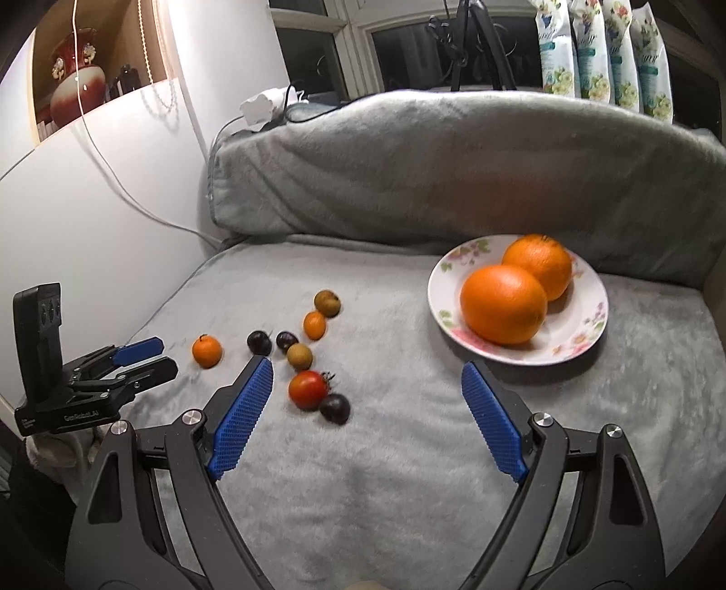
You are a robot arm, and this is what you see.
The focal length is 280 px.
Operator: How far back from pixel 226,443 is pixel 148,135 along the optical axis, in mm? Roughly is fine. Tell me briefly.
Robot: 259 mm farther.
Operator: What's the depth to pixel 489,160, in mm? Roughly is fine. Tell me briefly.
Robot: Estimated at 239 mm.
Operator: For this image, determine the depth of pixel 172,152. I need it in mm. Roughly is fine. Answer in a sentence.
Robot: The depth is 381 mm.
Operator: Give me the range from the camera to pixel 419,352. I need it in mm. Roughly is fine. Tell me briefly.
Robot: Estimated at 238 mm.
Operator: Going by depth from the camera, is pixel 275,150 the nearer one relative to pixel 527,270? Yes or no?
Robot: No.
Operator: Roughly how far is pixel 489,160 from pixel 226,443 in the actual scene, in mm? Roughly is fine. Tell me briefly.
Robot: Somewhere around 295 mm.
